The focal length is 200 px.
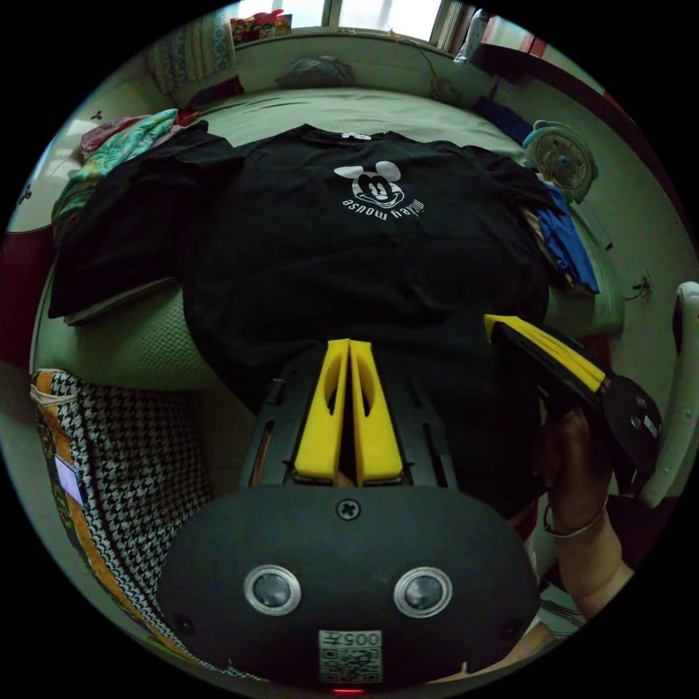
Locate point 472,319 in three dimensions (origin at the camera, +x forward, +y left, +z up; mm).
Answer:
(197, -130, 40)

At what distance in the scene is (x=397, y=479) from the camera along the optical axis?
62mm

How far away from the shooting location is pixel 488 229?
8.69 inches

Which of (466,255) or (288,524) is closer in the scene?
(288,524)

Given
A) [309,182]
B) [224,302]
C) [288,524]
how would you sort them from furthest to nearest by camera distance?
[309,182], [224,302], [288,524]

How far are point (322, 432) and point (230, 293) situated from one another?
183 millimetres

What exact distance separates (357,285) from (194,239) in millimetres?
216

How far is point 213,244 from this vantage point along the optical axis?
18.6 cm

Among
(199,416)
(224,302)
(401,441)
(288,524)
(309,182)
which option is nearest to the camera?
(288,524)

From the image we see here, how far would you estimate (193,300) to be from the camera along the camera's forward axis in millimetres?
177

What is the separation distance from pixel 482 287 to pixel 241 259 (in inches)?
10.82

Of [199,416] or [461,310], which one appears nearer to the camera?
[461,310]

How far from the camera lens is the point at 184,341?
0.599 ft

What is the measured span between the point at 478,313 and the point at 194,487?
769mm

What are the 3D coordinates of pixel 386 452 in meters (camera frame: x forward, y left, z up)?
(0.068, -0.012, -0.035)

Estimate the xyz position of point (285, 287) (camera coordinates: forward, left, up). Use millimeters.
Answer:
(187, 65, 66)

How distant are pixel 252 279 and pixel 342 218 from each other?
0.407 ft

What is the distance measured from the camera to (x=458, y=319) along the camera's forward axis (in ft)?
0.643

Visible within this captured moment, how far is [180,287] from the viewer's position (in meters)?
0.177

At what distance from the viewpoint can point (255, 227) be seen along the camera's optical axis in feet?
0.636

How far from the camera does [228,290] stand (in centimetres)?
18.2

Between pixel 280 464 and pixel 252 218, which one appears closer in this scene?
pixel 280 464

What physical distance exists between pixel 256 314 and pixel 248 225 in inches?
4.64
